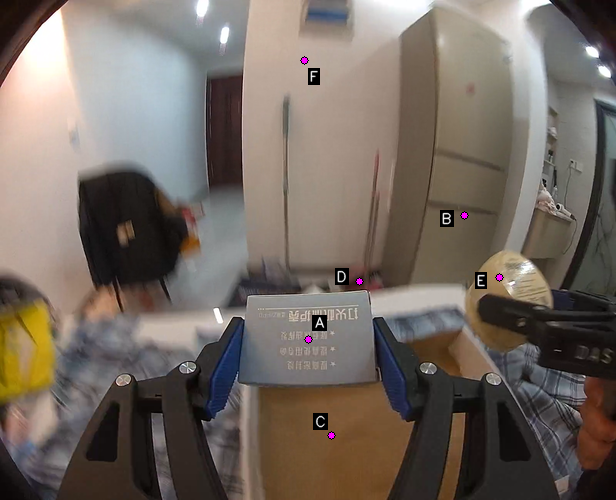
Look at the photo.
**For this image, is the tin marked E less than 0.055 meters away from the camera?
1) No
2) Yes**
1

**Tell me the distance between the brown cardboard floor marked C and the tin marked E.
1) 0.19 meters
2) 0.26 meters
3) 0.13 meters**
1

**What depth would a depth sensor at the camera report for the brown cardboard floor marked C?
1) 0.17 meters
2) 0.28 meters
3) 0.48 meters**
1

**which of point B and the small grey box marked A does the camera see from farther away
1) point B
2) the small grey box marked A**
1

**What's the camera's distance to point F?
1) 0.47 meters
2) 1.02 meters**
2

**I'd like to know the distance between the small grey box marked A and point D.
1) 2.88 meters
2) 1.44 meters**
2

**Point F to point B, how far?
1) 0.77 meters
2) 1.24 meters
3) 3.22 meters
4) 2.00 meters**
2

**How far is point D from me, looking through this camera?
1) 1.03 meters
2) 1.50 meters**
2

